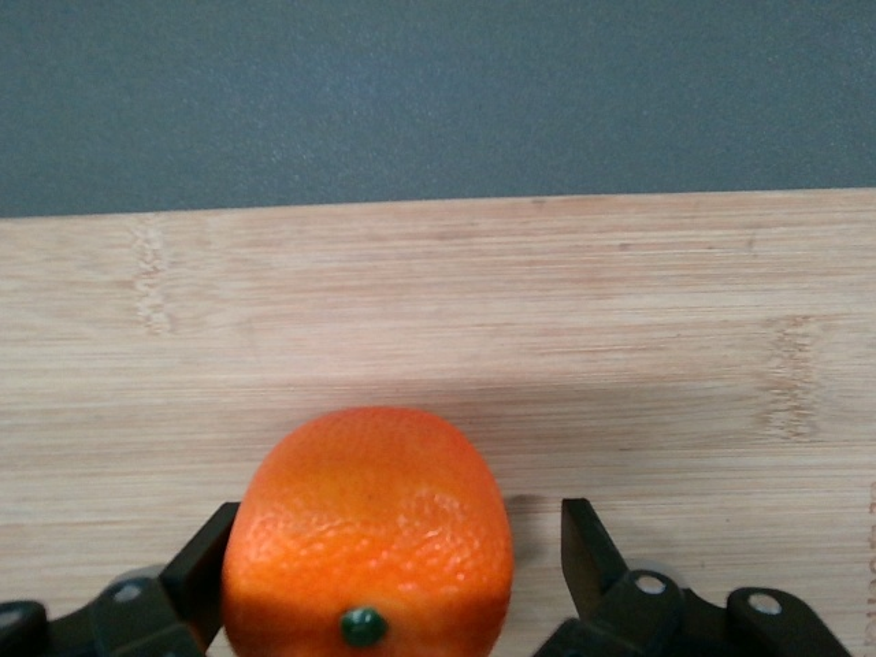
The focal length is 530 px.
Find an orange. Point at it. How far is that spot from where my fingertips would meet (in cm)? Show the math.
Where the fingertips would meet: at (408, 534), depth ≈ 16.4 cm
Orange: at (370, 544), depth ≈ 10.0 cm
Forward = object depth - fingertip depth = 10.0 - 16.4 = -6.4 cm
Right of the fingertips ≈ -0.3 cm
Down from the fingertips ≈ -2.2 cm
Total distance = √(forward² + right² + down²) = √((-6.4)² + (-0.3)² + (-2.2)²) = 6.8 cm
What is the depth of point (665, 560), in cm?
15.8
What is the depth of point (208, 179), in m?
0.161
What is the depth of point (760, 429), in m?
0.153
